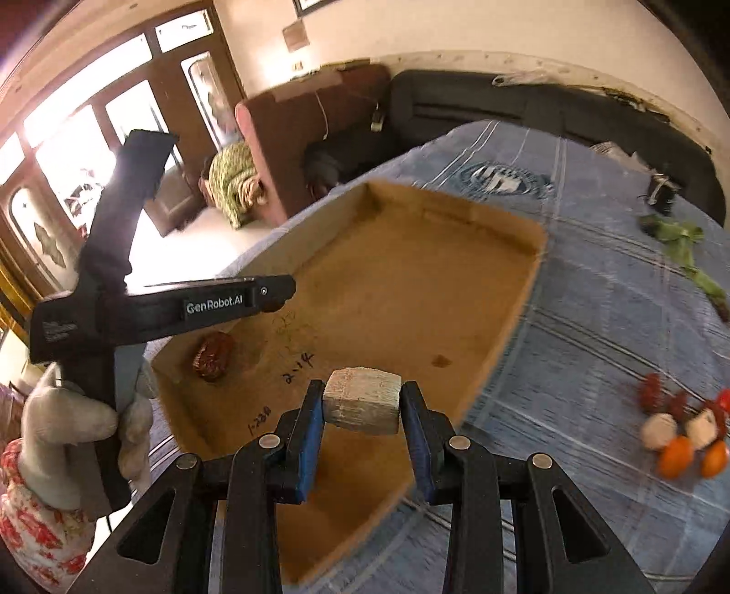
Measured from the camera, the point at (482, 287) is 8.2in away.
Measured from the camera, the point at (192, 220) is 98.1in away.
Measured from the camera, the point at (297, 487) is 2.6in away.
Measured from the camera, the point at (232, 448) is 6.5in away.
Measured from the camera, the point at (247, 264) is 9.1in away.
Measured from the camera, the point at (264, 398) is 7.3in away.
